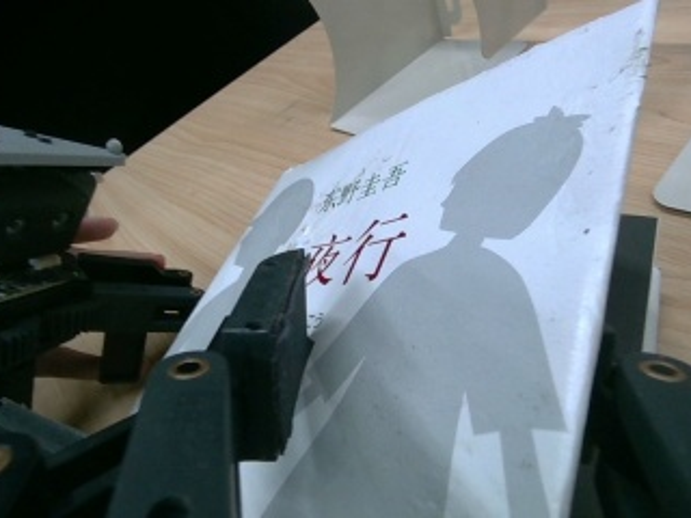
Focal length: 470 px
Measured from the camera, the cover at (x=484, y=283) is 8.4 cm away.
Relative to the camera, point (x=502, y=402) sits at a depth of 6.9 cm.
When point (x=515, y=454) and point (x=11, y=160) are compared by distance to the camera, the closer is point (x=515, y=454).
Measured from the camera, the closer of point (x=48, y=342) and point (x=361, y=115) is point (x=48, y=342).
